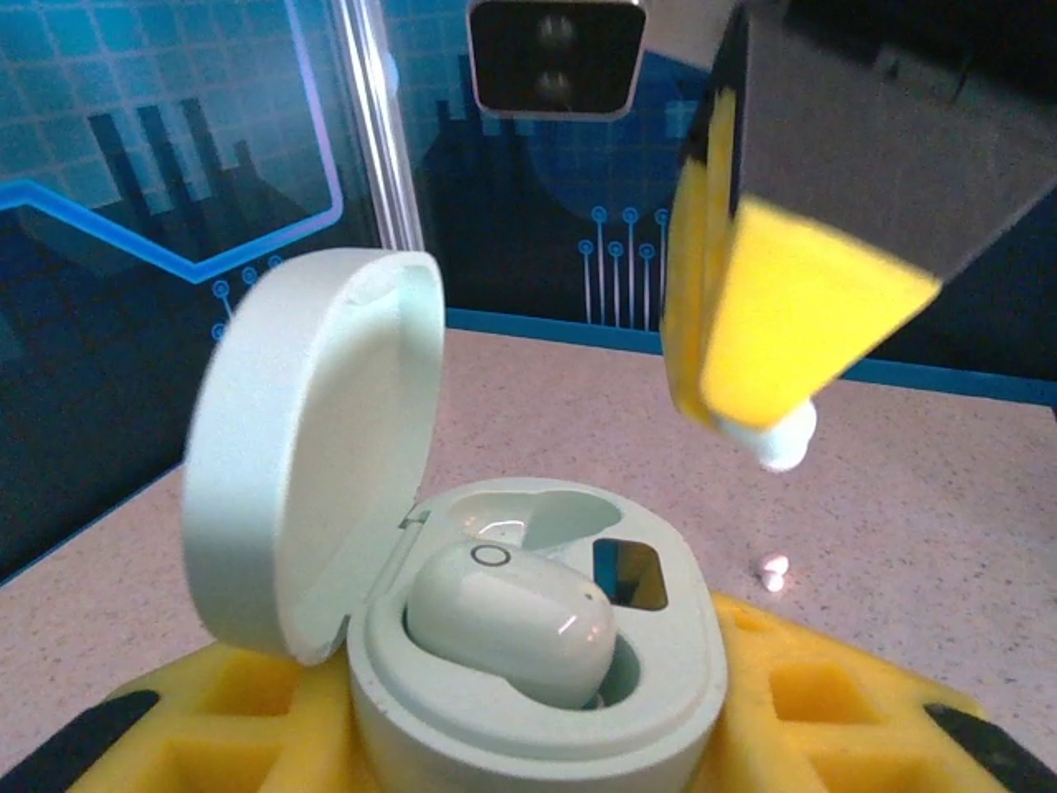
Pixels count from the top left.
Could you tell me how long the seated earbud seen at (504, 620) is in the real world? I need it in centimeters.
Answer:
2.0 cm
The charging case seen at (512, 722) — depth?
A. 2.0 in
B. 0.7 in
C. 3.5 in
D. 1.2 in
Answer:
A
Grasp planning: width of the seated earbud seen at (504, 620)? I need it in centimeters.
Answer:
1.2 cm
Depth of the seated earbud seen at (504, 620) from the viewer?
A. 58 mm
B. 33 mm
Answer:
A
